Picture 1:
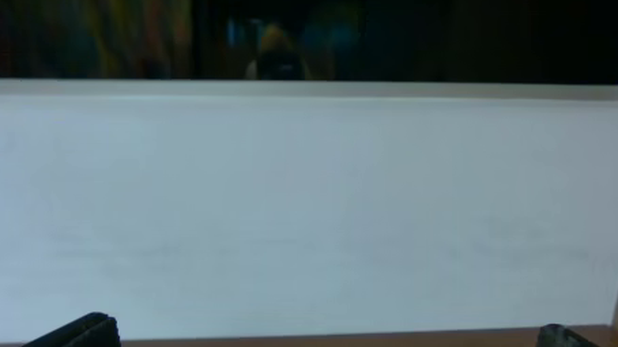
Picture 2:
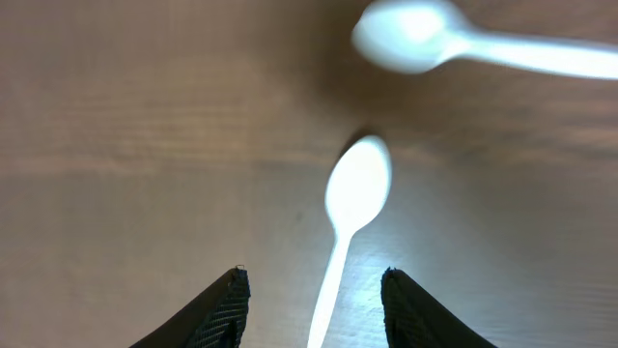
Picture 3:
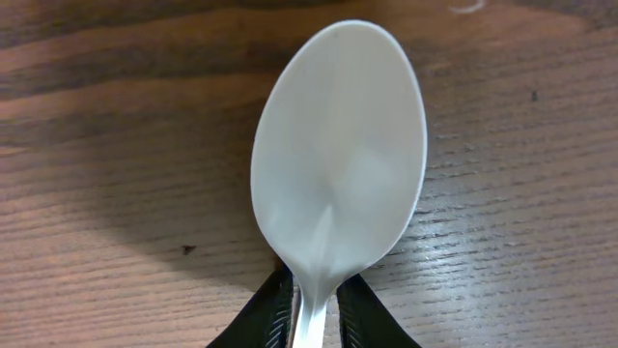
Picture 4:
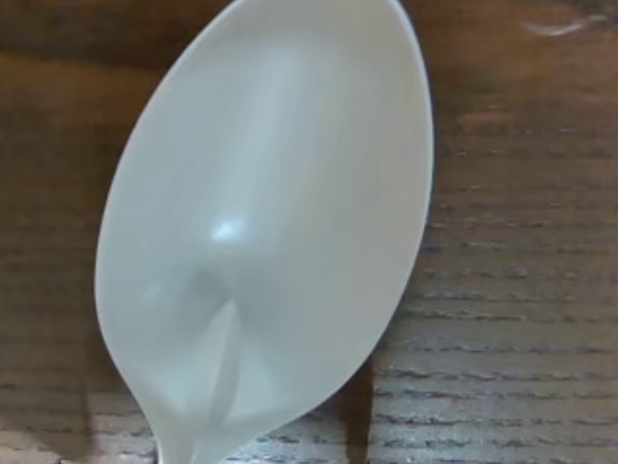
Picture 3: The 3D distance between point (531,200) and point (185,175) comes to 93 mm.
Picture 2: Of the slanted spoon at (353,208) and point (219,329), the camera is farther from the slanted spoon at (353,208).
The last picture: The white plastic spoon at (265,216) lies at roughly 85 mm from the camera.
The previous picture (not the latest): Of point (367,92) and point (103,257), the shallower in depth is point (367,92).
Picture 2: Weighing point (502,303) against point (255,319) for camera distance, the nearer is point (502,303).
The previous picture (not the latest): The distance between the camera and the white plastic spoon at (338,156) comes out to 78 mm.
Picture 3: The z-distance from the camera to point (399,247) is 91 mm.
